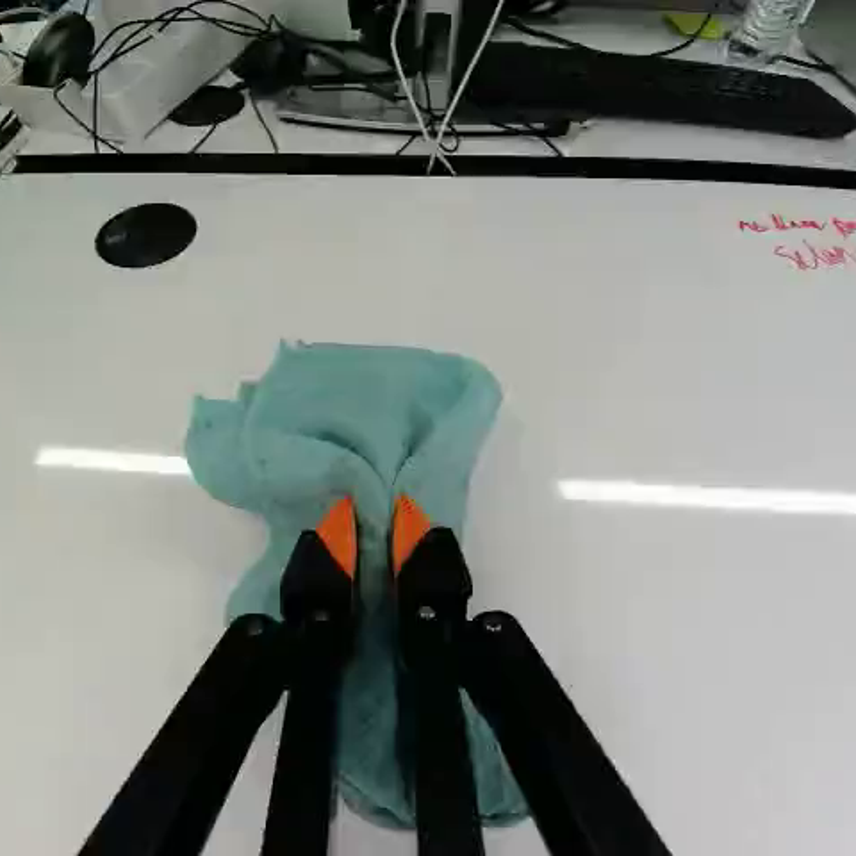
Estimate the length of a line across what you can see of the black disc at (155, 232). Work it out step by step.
True size ≈ 8.7 cm
Endpoints: (97, 247), (194, 223)
Size in the image = √((194 - 97)² + (247 - 223)²) = 100 px
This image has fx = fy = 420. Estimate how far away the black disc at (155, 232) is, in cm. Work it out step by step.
Distance from the camera = focal length × true size / size in the image = 420 × 8.7 / 100 = 36.5 cm
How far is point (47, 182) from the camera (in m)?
0.426
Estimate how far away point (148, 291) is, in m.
0.351
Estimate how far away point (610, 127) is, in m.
0.451
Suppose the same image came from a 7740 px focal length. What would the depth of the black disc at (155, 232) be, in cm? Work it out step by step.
Distance from the camera = focal length × true size / size in the image = 7740 × 8.7 / 100 = 673.4 cm
